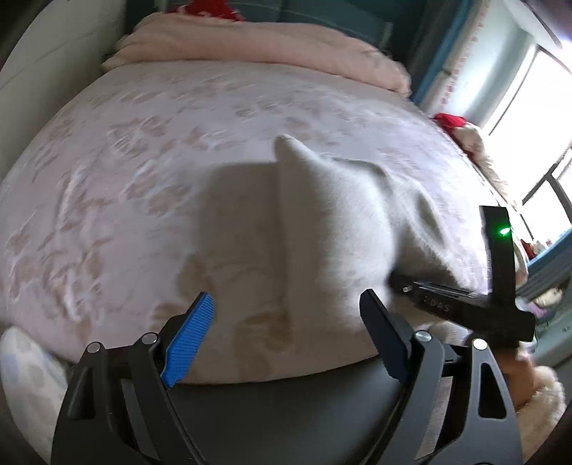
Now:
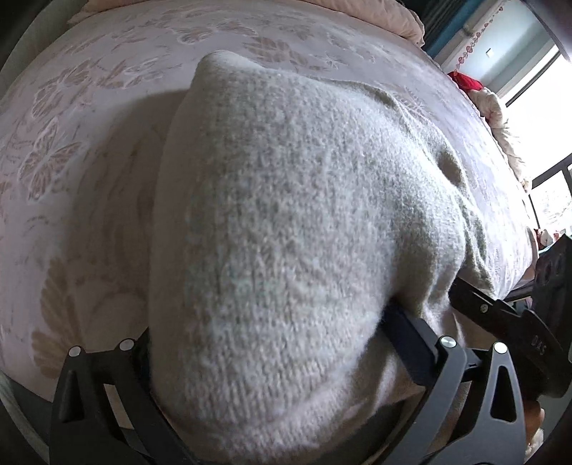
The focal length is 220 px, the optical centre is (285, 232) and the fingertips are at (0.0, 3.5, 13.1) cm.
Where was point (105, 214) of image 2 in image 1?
[232, 230]
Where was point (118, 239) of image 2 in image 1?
[245, 243]
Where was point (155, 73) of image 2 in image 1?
[230, 144]
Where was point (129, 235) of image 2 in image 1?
[252, 242]
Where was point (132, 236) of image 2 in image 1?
[255, 242]
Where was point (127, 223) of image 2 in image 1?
[250, 236]
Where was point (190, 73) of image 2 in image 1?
[261, 150]
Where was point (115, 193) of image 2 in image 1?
[236, 220]
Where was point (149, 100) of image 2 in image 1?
[237, 165]
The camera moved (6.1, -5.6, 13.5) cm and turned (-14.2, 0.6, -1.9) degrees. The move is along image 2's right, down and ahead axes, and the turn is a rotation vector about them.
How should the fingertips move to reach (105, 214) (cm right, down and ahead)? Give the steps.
Same point in image 1: (232, 230)
Lens distortion: too large to triangulate
Depth by eye ≈ 11.5 cm
Right of the camera ≈ -12.6 cm
Down from the camera ≈ -1.3 cm
From the fingertips = (right, down, depth) - fingertips = (-12.6, -1.3, 11.5) - (0.0, 3.5, 13.1) = (-12.6, -4.8, -1.6) cm
Between the fingers? no
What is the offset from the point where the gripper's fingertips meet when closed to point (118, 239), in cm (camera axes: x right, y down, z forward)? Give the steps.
Same point in image 1: (245, 243)
Lens distortion: too large to triangulate
Depth by eye ≈ 11.4 cm
Right of the camera ≈ -11.0 cm
Down from the camera ≈ 0.4 cm
From the fingertips = (right, down, depth) - fingertips = (-11.0, 0.4, 11.4) - (0.0, 3.5, 13.1) = (-11.0, -3.1, -1.7) cm
Between the fingers? no
